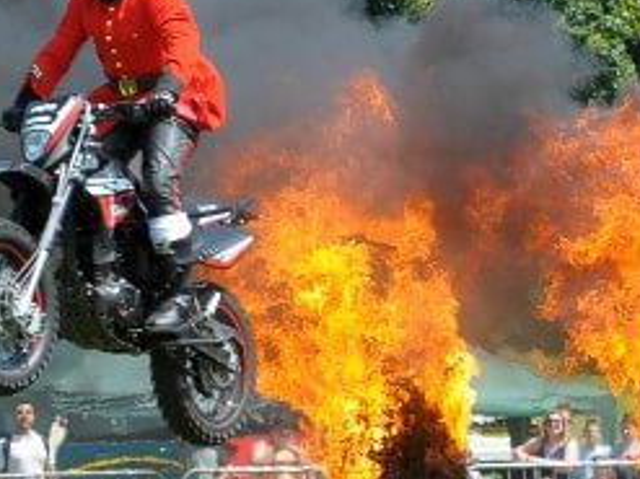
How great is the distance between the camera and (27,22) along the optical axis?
911 inches

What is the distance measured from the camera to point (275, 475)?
2613 centimetres

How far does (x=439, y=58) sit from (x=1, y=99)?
4.53 meters

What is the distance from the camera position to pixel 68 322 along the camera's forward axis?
16062mm

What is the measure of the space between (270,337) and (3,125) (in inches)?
183

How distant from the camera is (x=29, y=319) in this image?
15.1m

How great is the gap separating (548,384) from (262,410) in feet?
25.7

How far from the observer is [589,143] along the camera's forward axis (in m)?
20.0

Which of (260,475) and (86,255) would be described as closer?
(86,255)

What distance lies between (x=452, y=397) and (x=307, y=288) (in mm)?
1494

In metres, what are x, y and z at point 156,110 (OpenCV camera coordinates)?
(-0.88, -0.70, 15.80)

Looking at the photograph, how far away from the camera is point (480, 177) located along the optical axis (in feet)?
66.2

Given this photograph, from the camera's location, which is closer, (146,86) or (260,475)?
(146,86)

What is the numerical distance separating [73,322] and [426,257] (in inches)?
181

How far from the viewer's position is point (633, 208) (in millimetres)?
19883

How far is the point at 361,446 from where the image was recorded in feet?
67.9

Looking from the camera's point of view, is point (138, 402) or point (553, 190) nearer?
point (553, 190)

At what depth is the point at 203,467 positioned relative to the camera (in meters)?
26.9

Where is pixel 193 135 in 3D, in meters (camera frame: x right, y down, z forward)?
(-0.70, -0.57, 16.22)

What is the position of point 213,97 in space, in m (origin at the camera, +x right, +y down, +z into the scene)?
(-0.59, -0.79, 16.23)

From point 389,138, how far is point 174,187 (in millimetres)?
4023

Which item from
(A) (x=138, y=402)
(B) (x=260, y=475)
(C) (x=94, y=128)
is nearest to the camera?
(C) (x=94, y=128)

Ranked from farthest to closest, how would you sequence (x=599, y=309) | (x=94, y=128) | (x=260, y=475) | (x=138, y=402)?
1. (x=138, y=402)
2. (x=260, y=475)
3. (x=599, y=309)
4. (x=94, y=128)
